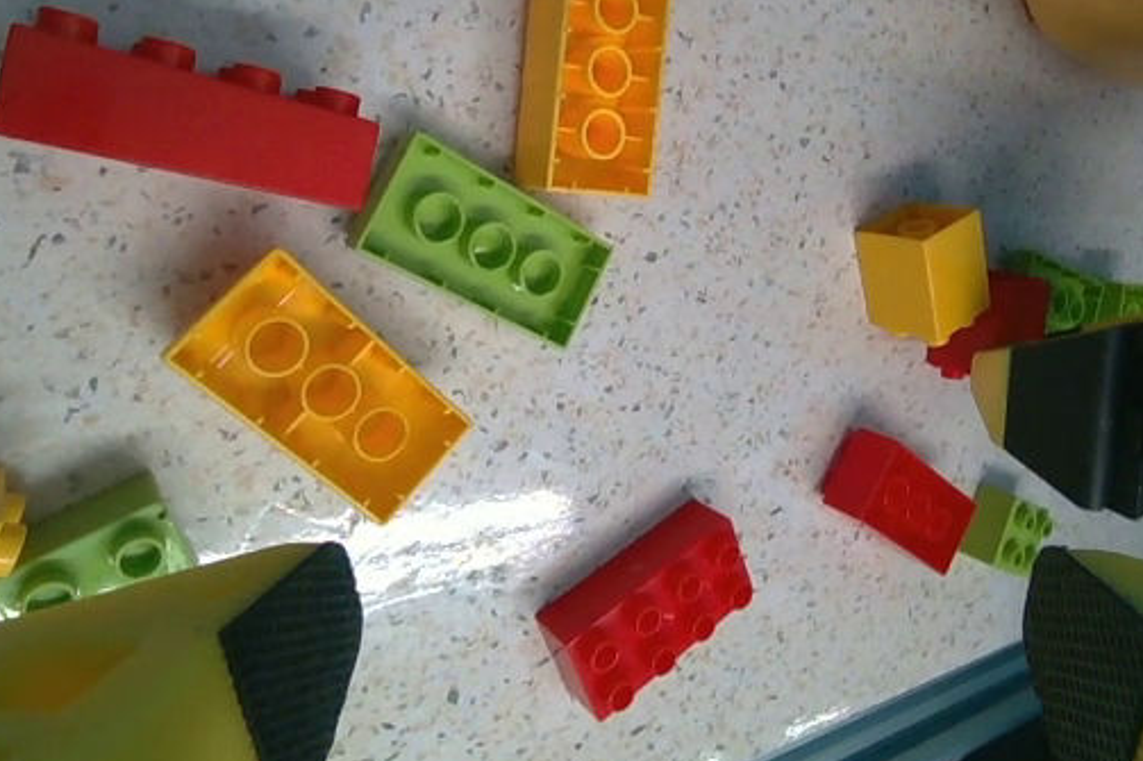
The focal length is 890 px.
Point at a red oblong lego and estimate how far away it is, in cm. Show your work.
Pixel: (646, 609)
Opposite edges: (563, 672), (738, 543)
Size in pixels = √((738 − 563)² + (672 − 543)²) = 217 px
Actual size ≈ 6.4 cm
Depth = focal length × actual size ÷ size in pixels = 890 × 6.4 ÷ 217 = 26.2 cm
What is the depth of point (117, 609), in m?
0.07
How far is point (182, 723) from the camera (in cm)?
6.3
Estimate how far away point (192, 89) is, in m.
0.16
